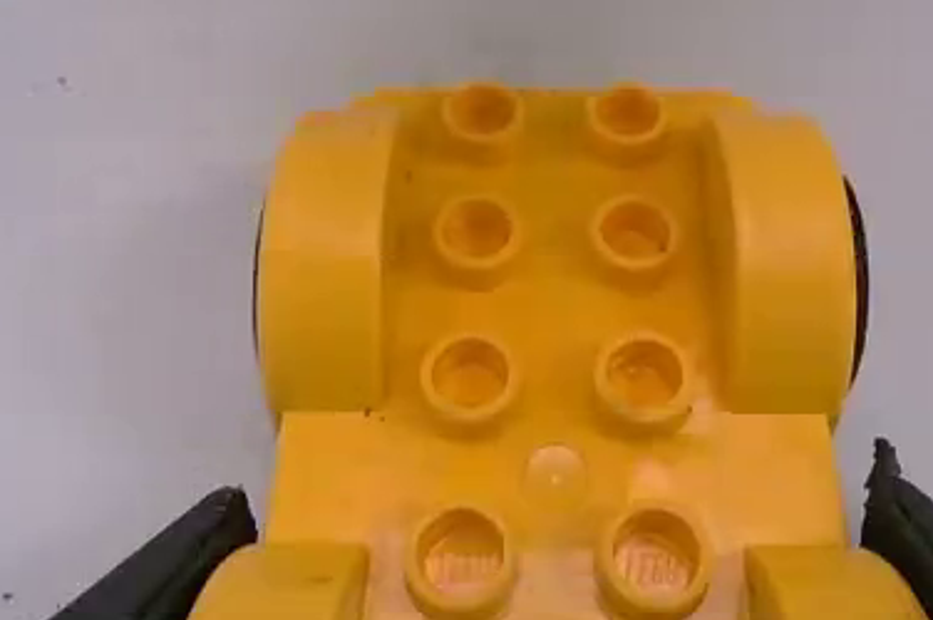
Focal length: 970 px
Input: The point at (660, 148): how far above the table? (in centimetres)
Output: 3.0
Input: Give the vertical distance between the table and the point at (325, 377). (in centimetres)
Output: 3.0
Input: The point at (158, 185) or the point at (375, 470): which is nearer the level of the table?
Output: point at (158, 185)
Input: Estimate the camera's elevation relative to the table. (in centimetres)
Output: 10.9
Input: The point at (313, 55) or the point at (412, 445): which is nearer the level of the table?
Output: point at (313, 55)
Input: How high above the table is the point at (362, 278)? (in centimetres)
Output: 3.6
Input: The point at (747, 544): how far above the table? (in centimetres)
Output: 2.6
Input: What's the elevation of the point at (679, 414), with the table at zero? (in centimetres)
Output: 2.9
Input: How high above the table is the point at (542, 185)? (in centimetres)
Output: 2.9
